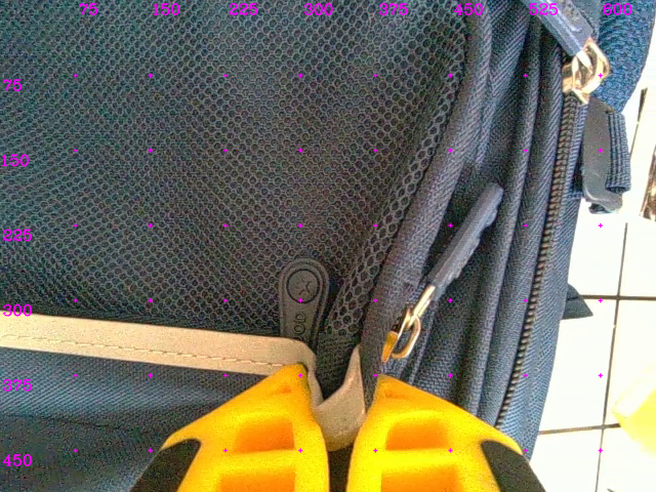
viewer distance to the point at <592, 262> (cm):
29.3
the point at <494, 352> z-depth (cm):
10.6
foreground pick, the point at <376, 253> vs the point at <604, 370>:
point at <376, 253>
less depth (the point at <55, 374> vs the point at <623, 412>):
point at <55, 374>
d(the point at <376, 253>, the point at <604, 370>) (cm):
30.9
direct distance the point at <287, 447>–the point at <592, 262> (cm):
30.1
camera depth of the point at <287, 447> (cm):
7.0
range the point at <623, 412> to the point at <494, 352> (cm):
29.2
